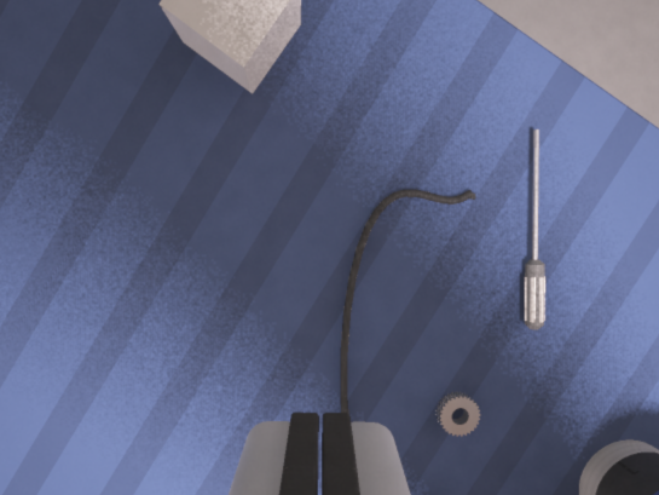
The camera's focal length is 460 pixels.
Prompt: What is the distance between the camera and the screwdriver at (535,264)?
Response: 26.7 centimeters

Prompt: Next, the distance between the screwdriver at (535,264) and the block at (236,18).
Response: 20.3 centimeters

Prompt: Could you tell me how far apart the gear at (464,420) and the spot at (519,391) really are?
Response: 3.9 centimeters

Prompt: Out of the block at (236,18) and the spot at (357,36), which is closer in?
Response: The block at (236,18)

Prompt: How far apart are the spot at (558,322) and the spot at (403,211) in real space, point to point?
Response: 11.7 centimeters

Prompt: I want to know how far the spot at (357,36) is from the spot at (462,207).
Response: 11.3 centimeters

